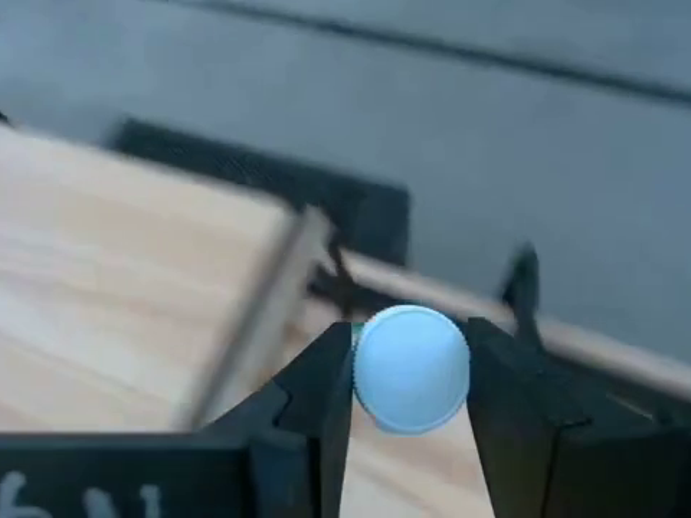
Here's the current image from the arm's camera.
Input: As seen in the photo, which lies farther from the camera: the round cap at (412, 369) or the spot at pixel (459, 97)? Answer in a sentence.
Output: When the round cap at (412, 369) and the spot at pixel (459, 97) are compared by camera distance, the farther is the spot at pixel (459, 97).
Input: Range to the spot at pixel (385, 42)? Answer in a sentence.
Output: The depth of the spot at pixel (385, 42) is 1.619 m.
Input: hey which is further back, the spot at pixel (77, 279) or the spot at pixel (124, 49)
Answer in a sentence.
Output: From the camera's viewpoint, the farther of the spot at pixel (77, 279) and the spot at pixel (124, 49) is the spot at pixel (124, 49).
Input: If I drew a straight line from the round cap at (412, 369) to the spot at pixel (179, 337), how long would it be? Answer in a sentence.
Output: Taking depth into account, the round cap at (412, 369) and the spot at pixel (179, 337) are 0.173 m apart.
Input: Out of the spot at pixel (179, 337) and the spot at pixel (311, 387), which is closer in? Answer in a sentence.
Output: Of the spot at pixel (311, 387) and the spot at pixel (179, 337), the one nearer the lens is the spot at pixel (311, 387).
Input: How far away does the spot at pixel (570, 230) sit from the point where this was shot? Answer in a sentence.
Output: The spot at pixel (570, 230) sits 1.203 m from the camera.
